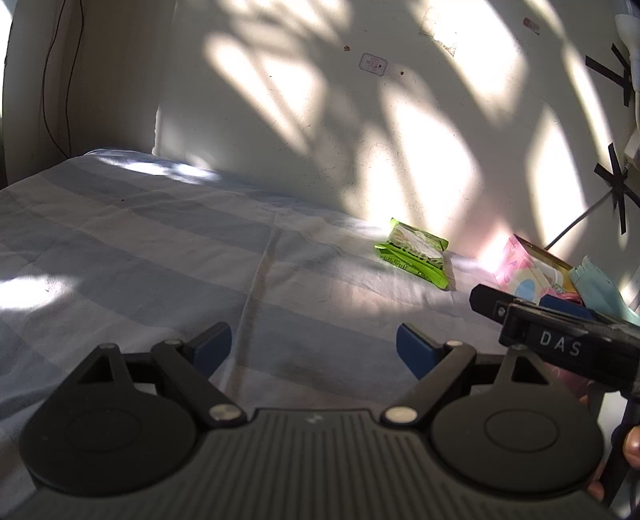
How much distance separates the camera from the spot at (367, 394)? 18.2 cm
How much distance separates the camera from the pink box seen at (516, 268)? 35.2 cm
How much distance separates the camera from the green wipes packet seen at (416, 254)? 32.4 cm
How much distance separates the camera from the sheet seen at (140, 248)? 23.6 cm
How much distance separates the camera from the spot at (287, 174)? 42.7 cm
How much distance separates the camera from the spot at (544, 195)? 37.2 cm
